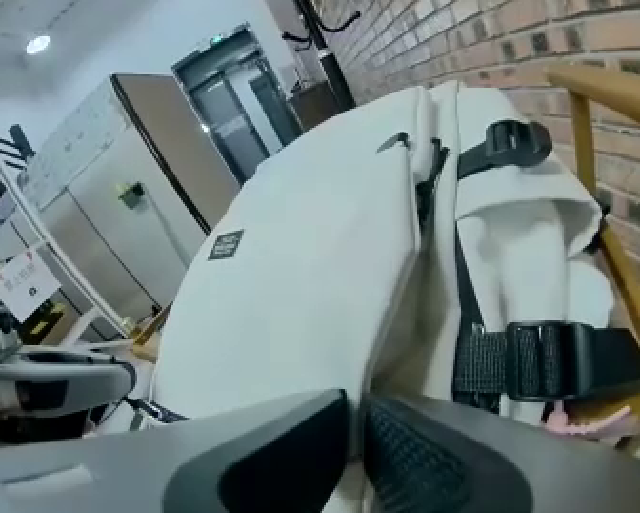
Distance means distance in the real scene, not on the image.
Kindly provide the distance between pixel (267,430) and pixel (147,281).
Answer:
I get 2.8 metres.
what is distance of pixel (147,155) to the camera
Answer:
It's about 1.9 metres away.
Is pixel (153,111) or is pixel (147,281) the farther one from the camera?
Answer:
Pixel (147,281) sits farther back.
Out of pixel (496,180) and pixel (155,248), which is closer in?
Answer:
Pixel (496,180), by the look of it.
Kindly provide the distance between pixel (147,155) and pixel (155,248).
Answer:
Approximately 0.8 metres.
